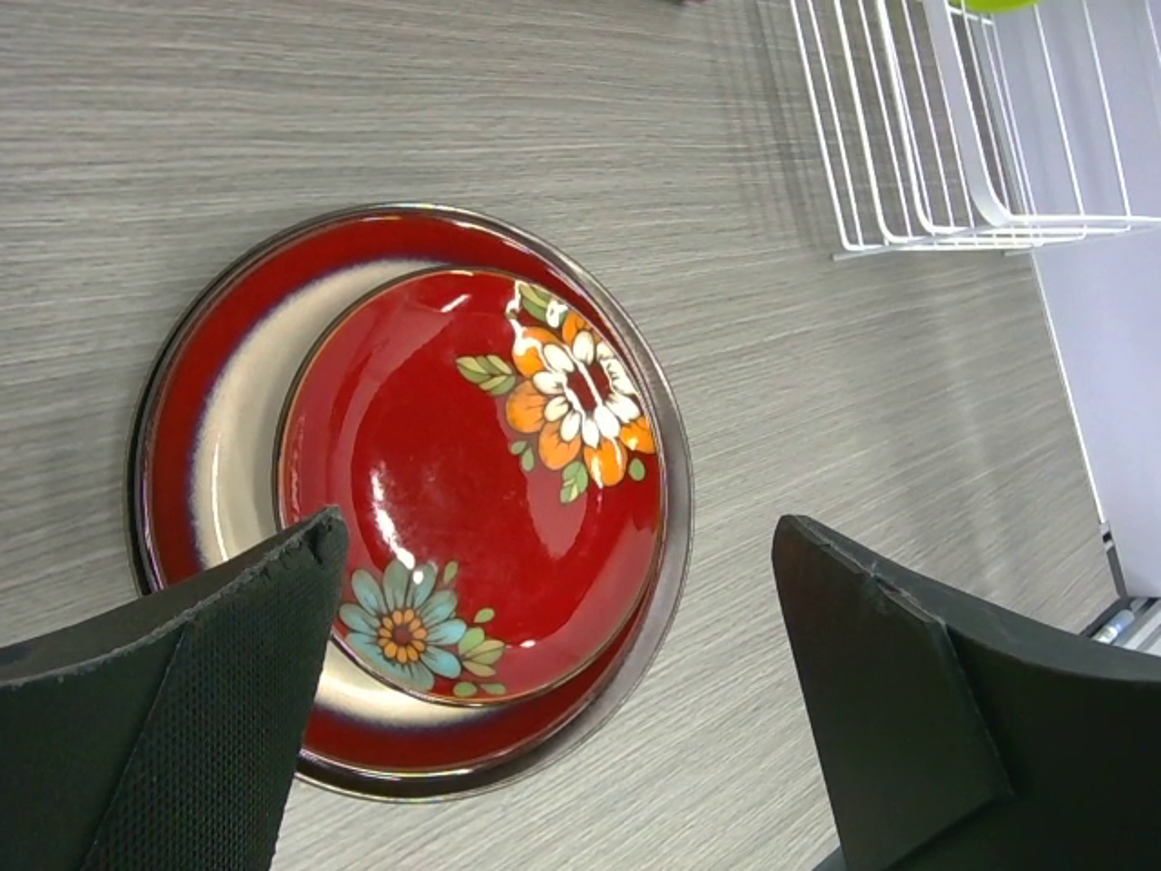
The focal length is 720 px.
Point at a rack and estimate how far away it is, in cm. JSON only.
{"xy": [1022, 140], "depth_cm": 62.9}
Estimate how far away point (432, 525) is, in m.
0.253
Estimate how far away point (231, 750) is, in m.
0.098
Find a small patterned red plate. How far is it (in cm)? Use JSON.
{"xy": [465, 416], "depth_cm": 26.7}
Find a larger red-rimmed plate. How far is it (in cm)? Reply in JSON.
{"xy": [236, 352], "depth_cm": 22.5}
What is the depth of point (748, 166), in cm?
42.9
